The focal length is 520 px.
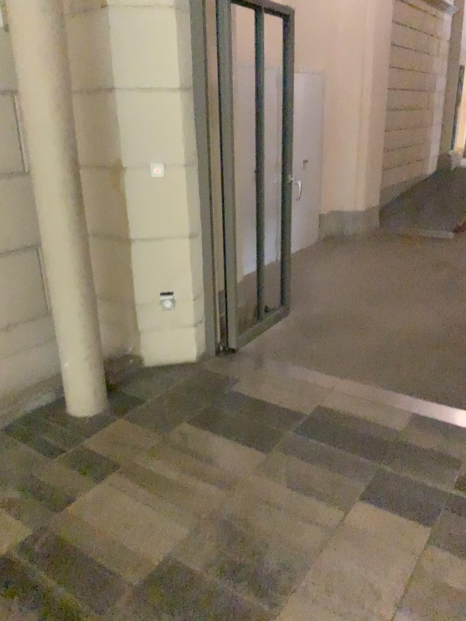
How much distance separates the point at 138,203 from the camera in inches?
115

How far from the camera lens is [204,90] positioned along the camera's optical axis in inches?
115

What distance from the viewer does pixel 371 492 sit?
2.17m

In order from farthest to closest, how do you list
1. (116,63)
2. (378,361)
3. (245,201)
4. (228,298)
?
(245,201), (228,298), (378,361), (116,63)

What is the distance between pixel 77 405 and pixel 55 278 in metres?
0.68

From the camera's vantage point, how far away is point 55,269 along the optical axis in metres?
2.50

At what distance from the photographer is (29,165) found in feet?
8.24

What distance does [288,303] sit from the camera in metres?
4.36

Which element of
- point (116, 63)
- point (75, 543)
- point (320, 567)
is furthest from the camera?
point (116, 63)

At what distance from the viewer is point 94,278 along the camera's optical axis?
3229 millimetres

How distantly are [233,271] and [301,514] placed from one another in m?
1.94

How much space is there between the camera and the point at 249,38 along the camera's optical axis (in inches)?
177

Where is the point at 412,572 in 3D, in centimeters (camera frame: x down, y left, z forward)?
(90, -61, 178)

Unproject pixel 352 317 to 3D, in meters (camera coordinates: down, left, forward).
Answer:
(0.07, -0.91, 4.02)

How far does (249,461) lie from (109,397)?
972 mm

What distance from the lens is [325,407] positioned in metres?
2.80

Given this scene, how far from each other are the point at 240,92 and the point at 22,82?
2.50m

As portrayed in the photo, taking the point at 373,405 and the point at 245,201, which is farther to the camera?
the point at 245,201

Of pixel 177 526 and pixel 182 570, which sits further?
pixel 177 526

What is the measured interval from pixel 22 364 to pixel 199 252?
3.94 ft

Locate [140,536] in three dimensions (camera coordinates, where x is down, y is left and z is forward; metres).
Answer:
(0.86, 0.35, 1.97)

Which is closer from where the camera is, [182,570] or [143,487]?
[182,570]

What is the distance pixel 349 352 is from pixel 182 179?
155cm
